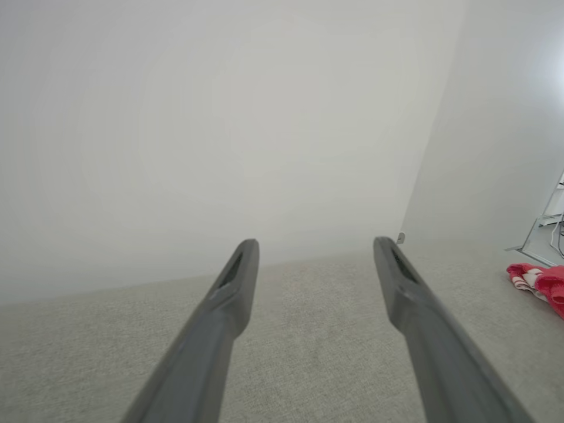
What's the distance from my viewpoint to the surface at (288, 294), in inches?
about 13.7in
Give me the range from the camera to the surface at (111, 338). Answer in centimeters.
about 27.9cm
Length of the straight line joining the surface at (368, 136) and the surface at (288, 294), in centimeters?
about 37.9cm
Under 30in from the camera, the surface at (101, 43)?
yep
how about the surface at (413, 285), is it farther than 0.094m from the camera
nope
